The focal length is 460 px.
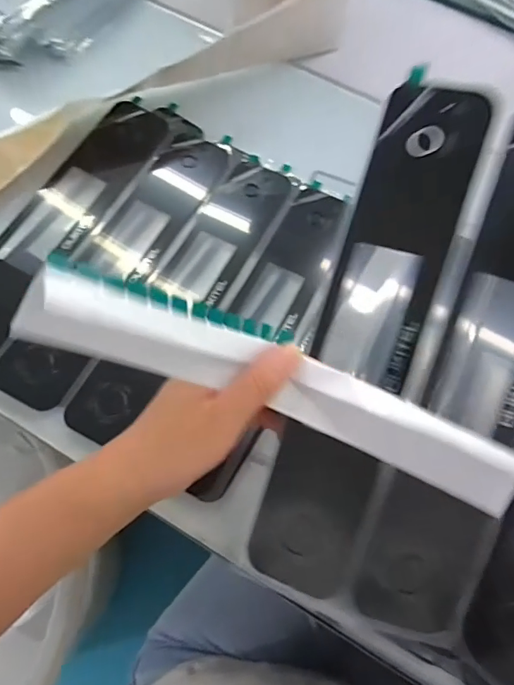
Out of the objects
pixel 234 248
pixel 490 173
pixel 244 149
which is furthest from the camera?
pixel 244 149

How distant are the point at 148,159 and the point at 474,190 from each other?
0.327 meters

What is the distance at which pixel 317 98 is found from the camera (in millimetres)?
530

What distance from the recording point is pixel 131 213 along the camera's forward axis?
450 millimetres

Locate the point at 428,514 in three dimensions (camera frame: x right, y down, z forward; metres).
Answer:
(0.103, 0.103, 0.269)

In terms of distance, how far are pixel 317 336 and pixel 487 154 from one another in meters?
0.142

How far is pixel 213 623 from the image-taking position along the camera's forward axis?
0.465 metres

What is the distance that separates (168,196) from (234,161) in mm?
79

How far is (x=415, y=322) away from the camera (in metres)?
0.272

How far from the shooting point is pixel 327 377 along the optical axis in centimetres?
26.7

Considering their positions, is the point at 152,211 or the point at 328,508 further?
the point at 152,211

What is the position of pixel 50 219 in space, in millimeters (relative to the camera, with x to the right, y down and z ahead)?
(-193, -114, 434)

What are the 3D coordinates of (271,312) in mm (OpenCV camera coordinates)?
(13, -27, 417)

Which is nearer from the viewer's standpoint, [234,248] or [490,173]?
[490,173]

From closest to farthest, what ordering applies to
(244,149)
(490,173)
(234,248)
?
1. (490,173)
2. (234,248)
3. (244,149)

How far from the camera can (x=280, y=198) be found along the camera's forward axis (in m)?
0.465

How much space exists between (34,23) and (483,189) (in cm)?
51.1

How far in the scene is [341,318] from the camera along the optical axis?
28.3 cm

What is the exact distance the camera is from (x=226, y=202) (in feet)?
1.516

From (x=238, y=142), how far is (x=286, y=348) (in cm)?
31.9

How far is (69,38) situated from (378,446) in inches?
22.37

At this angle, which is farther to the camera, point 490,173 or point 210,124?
point 210,124

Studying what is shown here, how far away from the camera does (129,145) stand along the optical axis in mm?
472
